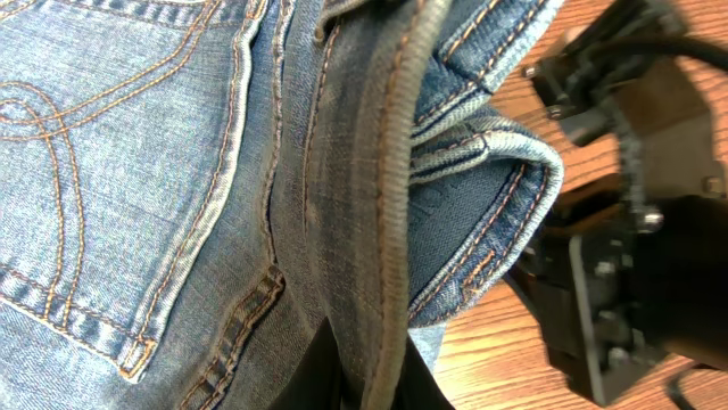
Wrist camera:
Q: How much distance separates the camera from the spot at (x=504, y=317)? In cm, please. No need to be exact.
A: 26 centimeters
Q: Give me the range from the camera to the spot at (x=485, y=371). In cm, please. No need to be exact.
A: 26 centimeters
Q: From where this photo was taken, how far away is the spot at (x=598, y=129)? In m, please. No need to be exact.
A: 0.14 meters
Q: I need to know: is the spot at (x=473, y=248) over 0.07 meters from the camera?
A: Yes
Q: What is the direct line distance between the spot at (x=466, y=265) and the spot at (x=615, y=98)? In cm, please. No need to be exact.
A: 8 centimeters
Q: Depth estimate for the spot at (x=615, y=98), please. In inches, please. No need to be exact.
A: 5 inches
